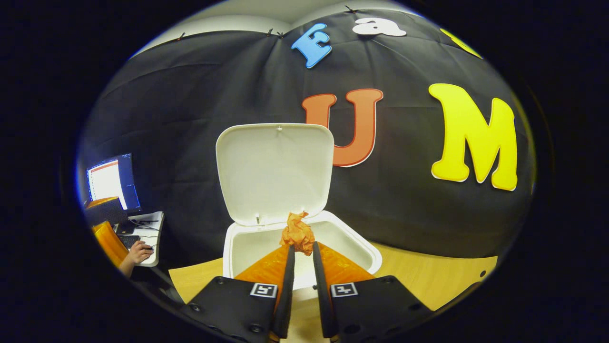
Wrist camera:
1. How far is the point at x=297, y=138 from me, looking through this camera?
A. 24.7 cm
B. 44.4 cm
A.
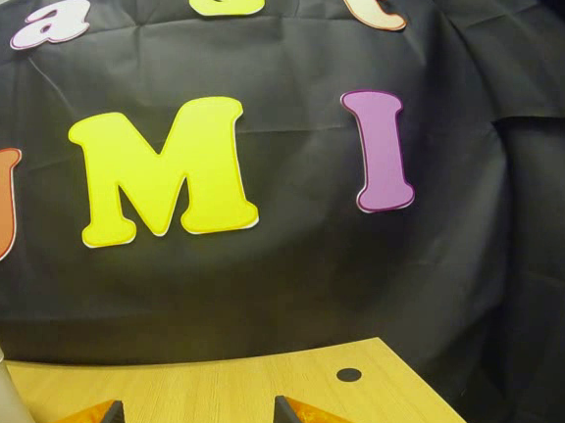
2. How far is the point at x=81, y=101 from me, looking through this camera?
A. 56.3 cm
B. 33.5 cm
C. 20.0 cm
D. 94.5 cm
A.
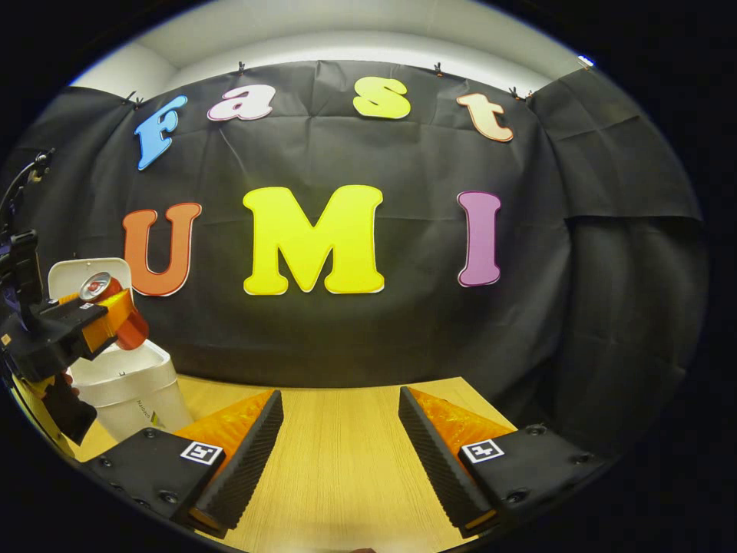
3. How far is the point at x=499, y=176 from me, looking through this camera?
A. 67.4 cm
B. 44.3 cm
A.
